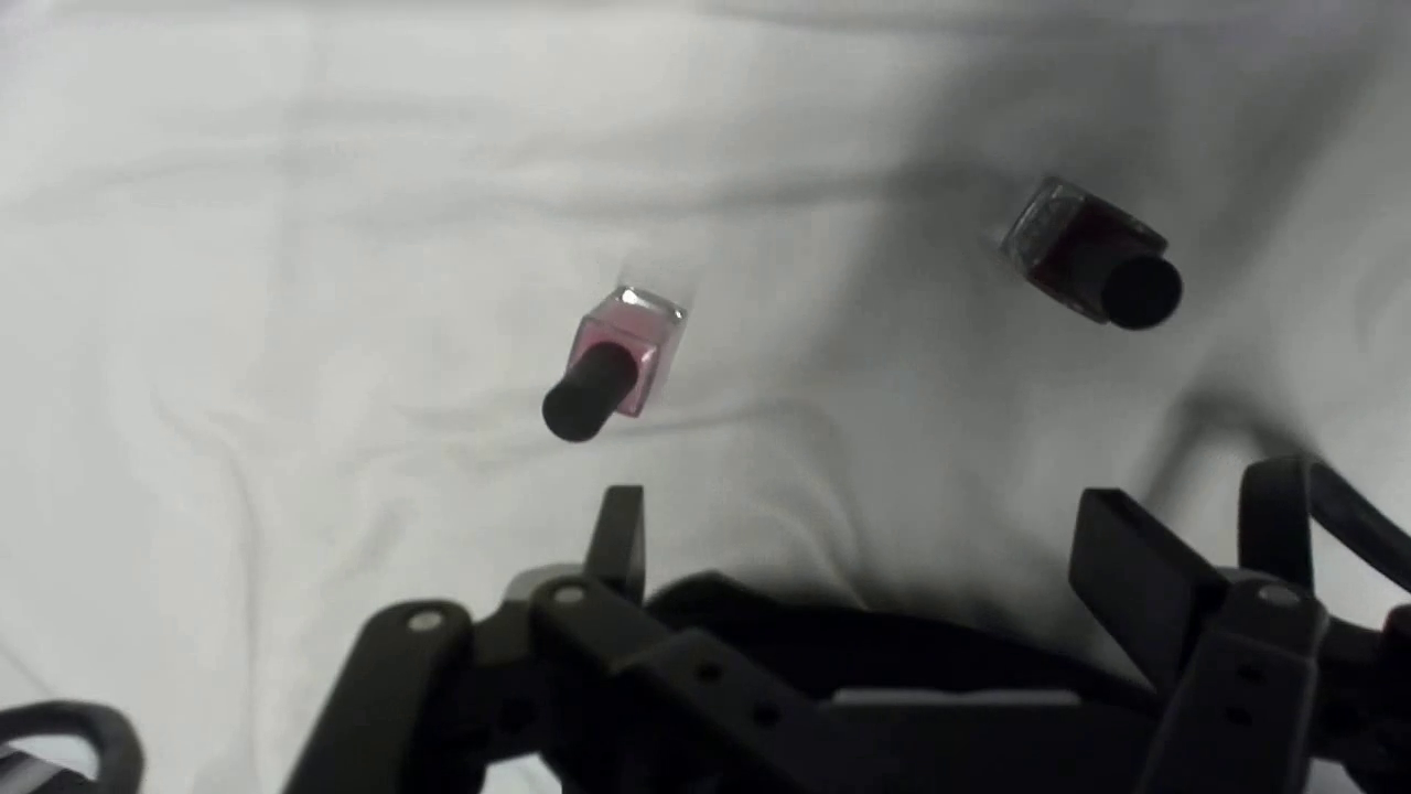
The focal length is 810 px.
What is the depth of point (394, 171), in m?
0.284
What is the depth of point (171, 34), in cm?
28.0
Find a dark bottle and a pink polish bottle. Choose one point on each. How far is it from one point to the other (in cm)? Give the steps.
Dark bottle: at (1086, 253), depth: about 20.0 cm
Pink polish bottle: at (625, 347), depth: about 25.3 cm
Offset across the image: about 12.1 cm
Depth offset = 25.3 - 20.0 = 5.3 cm
Straight-line distance = sqrt(offset across the image^2 + depth offset^2) = sqrt(12.1^2 + 5.3^2) = 13.2 cm
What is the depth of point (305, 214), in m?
0.297
